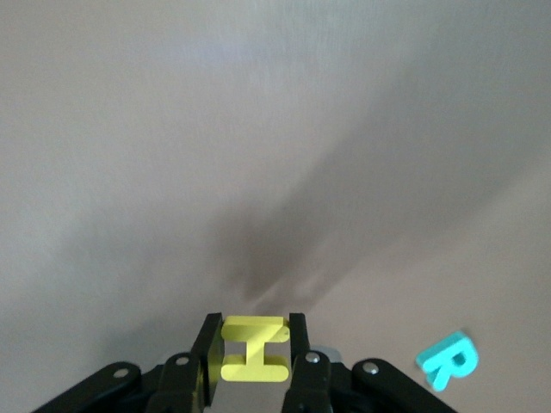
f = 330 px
In this picture, how far from the camera is point (93, 70)? (in centimeters)
Answer: 16 cm.
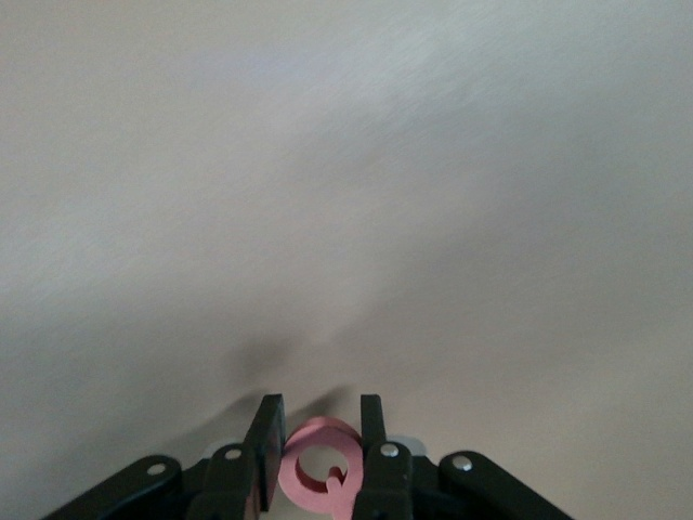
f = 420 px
In this picture, how far from the camera is point (252, 307)? (in centimeters)
Answer: 17 cm.
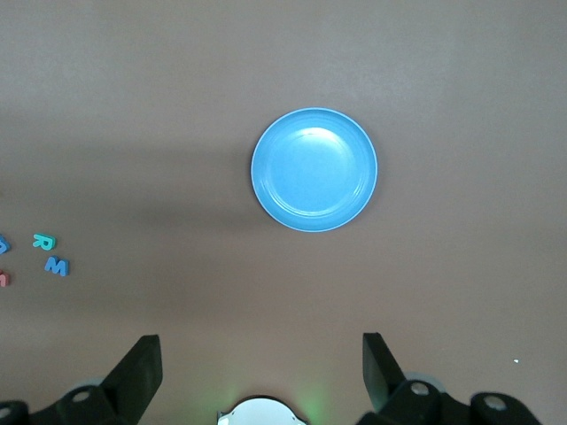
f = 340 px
In this picture, how far from the camera is point (445, 80)? (in centimeters)
Answer: 52 cm.
